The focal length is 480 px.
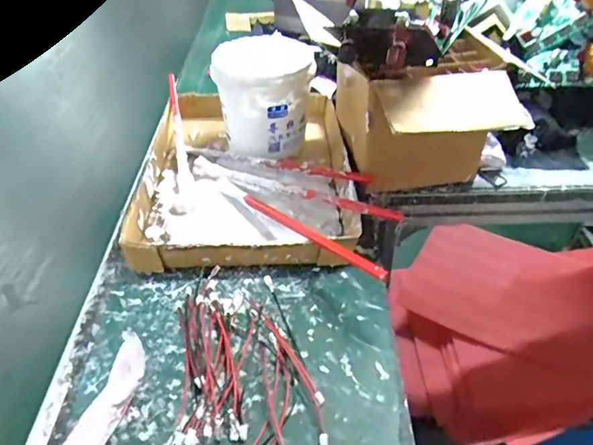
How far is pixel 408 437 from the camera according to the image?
0.35 meters

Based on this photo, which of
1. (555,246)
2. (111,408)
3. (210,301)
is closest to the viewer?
(111,408)

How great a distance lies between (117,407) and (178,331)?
84mm

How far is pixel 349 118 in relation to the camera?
574 millimetres

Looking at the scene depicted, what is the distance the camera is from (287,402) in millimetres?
373

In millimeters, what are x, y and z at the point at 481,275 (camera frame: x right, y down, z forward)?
(396, 113, 1020)

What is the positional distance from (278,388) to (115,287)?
19.4 centimetres

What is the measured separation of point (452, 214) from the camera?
58.3cm

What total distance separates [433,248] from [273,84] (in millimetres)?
731

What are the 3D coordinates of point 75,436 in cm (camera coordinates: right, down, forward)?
(-15.6, 15.2, 33.7)

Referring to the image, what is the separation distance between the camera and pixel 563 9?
0.66 m

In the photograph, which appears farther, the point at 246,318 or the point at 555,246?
the point at 555,246

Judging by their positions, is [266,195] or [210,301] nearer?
[210,301]

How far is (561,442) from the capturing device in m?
0.76

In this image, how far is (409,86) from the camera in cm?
46.6

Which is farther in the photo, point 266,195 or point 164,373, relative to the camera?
point 266,195

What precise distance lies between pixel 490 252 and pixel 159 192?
754mm

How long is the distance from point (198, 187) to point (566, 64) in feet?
1.80

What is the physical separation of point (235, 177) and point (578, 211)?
419 mm

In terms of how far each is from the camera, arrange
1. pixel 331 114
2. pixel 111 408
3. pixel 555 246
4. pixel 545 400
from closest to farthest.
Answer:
1. pixel 111 408
2. pixel 331 114
3. pixel 545 400
4. pixel 555 246

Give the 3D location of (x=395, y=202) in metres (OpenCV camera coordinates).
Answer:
(0.120, -0.025, 0.578)

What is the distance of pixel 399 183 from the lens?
0.62 metres

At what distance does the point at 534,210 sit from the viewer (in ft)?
1.89
